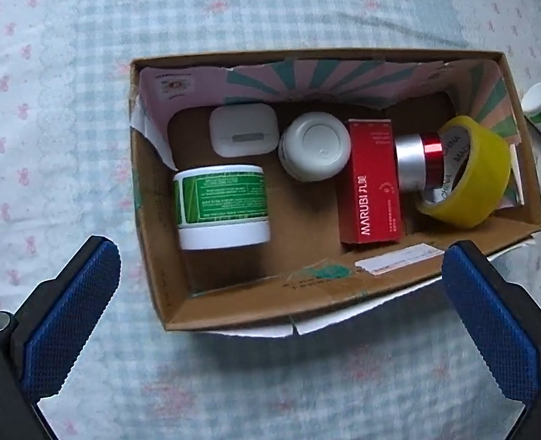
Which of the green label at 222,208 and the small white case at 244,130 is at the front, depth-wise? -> The green label.
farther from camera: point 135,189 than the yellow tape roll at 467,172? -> No.
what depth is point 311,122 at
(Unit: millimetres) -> 292 mm.
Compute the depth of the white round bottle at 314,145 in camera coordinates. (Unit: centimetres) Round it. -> 29 cm.
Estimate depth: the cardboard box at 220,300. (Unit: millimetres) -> 271 mm.
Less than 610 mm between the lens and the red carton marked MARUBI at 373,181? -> Yes.
